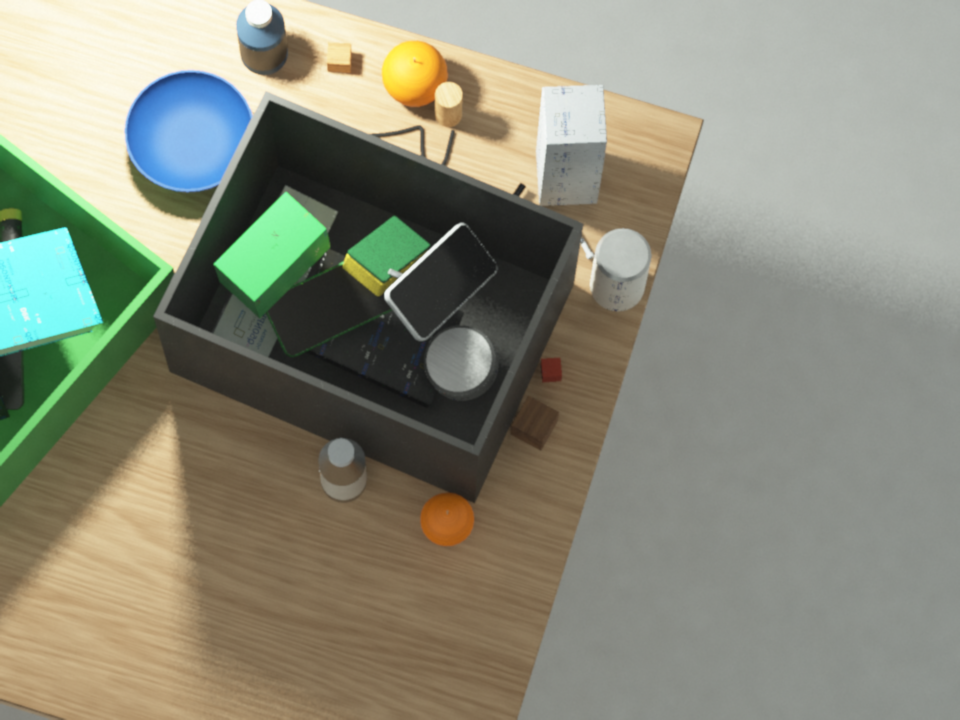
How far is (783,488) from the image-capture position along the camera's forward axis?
14.308ft

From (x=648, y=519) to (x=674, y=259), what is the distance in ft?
1.32

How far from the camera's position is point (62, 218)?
3.62 m

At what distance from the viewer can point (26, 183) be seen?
141.83 inches

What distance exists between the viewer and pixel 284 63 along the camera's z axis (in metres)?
3.68

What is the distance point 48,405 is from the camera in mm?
3426

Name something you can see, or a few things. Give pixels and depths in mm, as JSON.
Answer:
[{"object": "box", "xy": [571, 144], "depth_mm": 3438}, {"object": "bowl", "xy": [186, 129], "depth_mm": 3651}]

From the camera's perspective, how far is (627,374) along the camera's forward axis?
440.7 cm

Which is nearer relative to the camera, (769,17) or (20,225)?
(20,225)

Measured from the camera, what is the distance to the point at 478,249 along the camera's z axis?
3.46 meters

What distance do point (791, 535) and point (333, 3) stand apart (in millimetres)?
1077

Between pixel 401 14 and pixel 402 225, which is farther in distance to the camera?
pixel 401 14

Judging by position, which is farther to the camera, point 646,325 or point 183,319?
point 646,325

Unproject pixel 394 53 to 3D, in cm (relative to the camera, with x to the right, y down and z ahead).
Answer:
(-10.4, -37.3, 361.9)

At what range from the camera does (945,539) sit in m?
4.34

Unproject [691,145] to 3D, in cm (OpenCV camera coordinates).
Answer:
(26.0, -26.4, 366.2)

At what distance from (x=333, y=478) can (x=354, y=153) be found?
15.05 inches

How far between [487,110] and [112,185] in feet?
1.54
